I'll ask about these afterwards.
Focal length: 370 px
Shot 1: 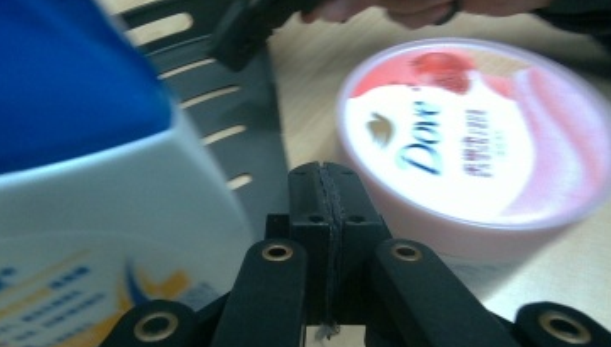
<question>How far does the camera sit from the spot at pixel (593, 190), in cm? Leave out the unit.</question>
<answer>11.9</answer>
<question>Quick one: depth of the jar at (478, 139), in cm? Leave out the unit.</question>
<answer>13.2</answer>
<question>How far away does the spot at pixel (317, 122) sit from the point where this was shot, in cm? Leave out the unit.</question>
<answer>23.8</answer>
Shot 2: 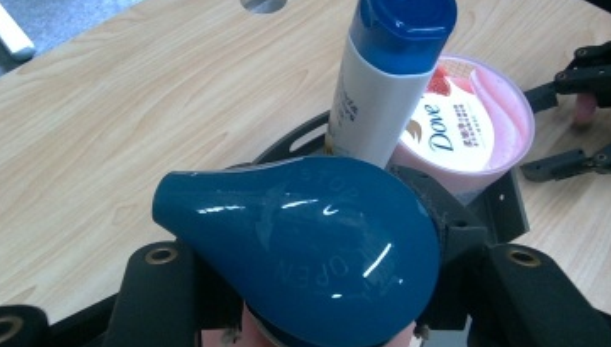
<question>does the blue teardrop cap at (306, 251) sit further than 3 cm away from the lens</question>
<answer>yes</answer>
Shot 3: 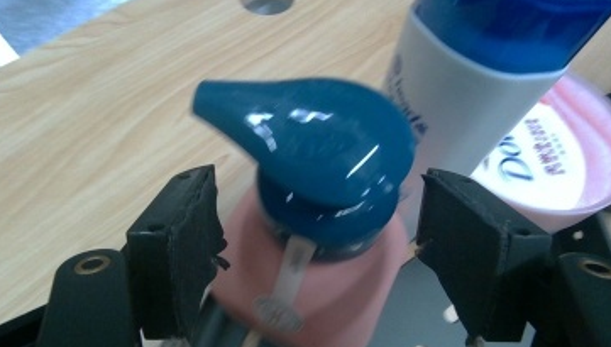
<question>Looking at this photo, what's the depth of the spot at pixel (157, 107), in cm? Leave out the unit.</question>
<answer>26.6</answer>
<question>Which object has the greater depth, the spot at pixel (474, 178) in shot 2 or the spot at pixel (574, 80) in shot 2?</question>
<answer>spot at pixel (574, 80) in shot 2</answer>
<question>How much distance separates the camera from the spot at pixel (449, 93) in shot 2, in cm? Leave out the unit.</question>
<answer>24.3</answer>
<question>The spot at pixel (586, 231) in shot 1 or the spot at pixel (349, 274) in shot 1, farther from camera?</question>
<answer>spot at pixel (586, 231) in shot 1</answer>
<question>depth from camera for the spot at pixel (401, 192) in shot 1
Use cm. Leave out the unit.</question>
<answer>12.0</answer>
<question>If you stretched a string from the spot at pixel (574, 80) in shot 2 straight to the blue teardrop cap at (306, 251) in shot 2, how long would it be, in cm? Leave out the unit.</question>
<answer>31.3</answer>
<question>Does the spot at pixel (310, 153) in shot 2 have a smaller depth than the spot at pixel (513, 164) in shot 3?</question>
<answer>no</answer>
